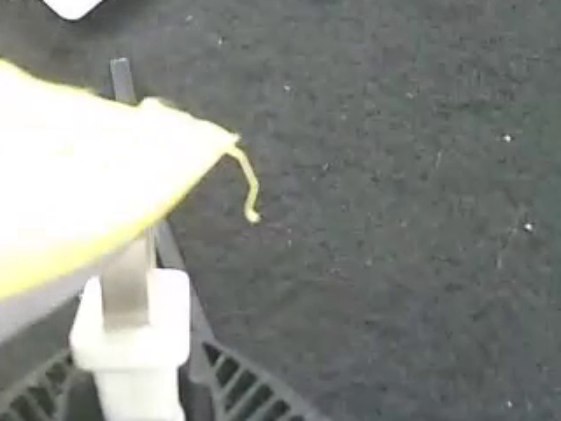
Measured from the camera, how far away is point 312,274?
194 mm

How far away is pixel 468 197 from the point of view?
211 mm

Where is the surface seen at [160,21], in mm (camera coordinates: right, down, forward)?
(-31, -48, 203)

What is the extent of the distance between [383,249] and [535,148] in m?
0.05

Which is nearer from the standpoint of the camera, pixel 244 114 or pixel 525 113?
pixel 244 114

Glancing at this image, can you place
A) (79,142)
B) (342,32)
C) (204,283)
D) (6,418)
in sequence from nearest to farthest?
(79,142)
(6,418)
(204,283)
(342,32)

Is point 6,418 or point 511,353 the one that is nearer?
point 6,418

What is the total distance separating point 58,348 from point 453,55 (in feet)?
0.42

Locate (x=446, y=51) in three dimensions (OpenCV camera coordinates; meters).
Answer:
(0.044, -0.042, 0.222)

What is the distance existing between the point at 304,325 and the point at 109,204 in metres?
0.13

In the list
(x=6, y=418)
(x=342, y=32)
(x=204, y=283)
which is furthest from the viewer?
(x=342, y=32)

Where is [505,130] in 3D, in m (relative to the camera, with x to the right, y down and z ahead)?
(0.059, -0.021, 0.219)

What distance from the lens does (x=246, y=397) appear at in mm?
109

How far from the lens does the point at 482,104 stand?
8.66 inches

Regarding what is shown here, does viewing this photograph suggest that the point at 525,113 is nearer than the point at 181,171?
No

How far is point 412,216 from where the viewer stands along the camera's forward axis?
8.07 inches

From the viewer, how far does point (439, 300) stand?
0.20 m

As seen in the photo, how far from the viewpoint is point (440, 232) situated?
0.675 ft

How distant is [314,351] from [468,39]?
0.10 metres

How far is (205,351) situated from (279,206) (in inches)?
3.13

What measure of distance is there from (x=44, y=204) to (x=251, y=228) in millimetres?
133

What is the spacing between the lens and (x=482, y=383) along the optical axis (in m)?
0.20

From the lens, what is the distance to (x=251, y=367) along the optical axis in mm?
115
